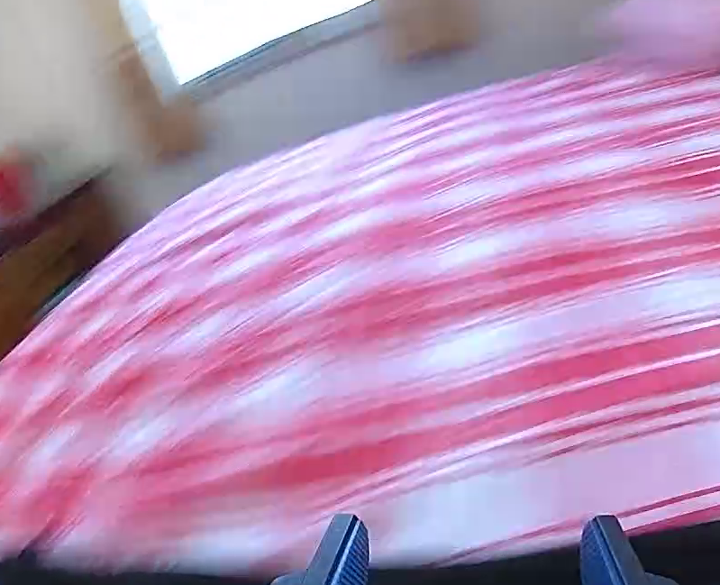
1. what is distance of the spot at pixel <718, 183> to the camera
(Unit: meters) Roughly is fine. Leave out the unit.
0.47
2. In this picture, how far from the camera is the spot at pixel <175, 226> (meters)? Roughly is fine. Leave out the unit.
1.31
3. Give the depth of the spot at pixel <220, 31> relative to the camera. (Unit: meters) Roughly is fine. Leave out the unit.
2.37
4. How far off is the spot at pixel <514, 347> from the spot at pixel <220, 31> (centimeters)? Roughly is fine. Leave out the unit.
251
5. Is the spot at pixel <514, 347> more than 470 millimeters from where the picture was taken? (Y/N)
N
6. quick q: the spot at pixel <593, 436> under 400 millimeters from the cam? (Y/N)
Y
